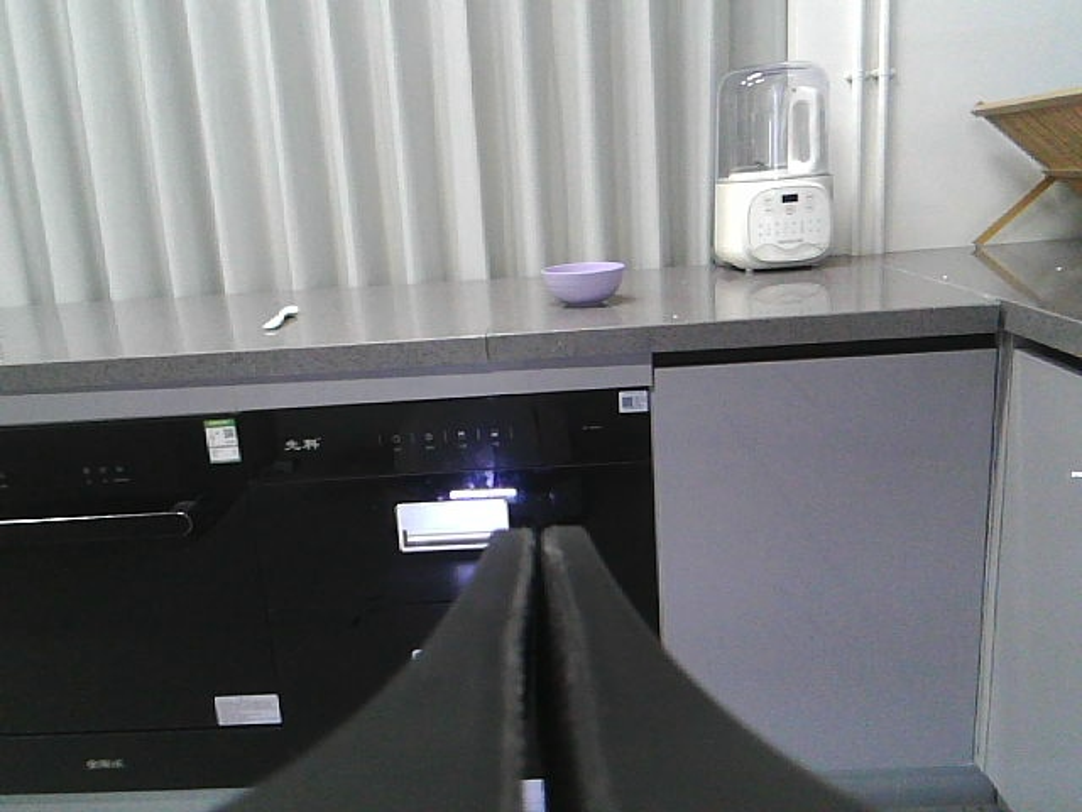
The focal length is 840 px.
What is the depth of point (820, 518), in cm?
118.1
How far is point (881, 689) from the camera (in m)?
1.251
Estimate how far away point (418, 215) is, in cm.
179.8
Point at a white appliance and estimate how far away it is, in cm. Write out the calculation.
Location: (771, 181)
Opposite edges: (773, 65), (773, 266)
Size in the image = 266 − 65 = 201 px
Physical size ≈ 35.5 cm
Distance from the camera = focal length × physical size / size in the image = 840 × 35.5 / 201 = 148.4 cm
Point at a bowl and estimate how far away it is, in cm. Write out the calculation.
Location: (577, 283)
Opposite edges: (546, 284), (617, 284)
Size in the image = 617 − 546 = 71 px
Physical size ≈ 11.8 cm
Distance from the camera = focal length × physical size / size in the image = 840 × 11.8 / 71 = 139.6 cm
